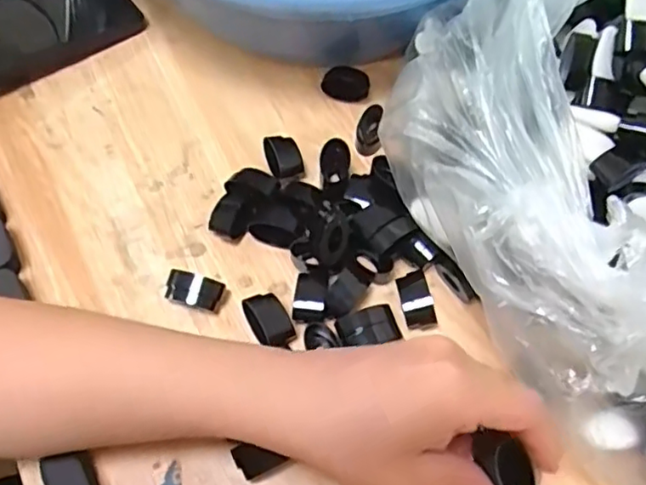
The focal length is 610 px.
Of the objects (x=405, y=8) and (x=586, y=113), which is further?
(x=405, y=8)

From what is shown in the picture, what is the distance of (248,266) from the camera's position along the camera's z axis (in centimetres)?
38.0

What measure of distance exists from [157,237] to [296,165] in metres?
0.103

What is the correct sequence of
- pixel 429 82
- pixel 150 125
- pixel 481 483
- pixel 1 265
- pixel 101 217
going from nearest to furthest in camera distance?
pixel 481 483 → pixel 429 82 → pixel 1 265 → pixel 101 217 → pixel 150 125

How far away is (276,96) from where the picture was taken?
45.5 centimetres

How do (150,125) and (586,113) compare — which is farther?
(150,125)

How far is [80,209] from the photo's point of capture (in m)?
0.394

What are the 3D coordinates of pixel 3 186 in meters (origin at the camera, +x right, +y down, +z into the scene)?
(-0.212, -0.037, 0.403)

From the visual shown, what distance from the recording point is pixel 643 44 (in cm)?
36.1

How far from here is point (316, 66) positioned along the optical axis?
1.527 ft

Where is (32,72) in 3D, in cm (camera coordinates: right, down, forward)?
(-21.8, -12.7, 45.6)

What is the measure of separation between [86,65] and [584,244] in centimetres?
38.6

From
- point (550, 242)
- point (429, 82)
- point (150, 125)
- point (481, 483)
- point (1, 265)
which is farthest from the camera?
point (150, 125)

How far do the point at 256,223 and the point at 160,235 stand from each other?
6.5 centimetres

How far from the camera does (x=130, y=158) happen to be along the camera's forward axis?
0.419 metres

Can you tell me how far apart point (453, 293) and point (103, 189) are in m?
0.236

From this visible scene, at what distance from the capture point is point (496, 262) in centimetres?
24.1

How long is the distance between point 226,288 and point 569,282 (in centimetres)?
20.6

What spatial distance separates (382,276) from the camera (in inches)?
14.61

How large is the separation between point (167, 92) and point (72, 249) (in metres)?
0.147

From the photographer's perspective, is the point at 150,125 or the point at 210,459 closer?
the point at 210,459

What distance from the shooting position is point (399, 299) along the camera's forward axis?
36.9 centimetres

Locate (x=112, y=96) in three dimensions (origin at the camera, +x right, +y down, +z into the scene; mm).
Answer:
(-154, -107, 445)
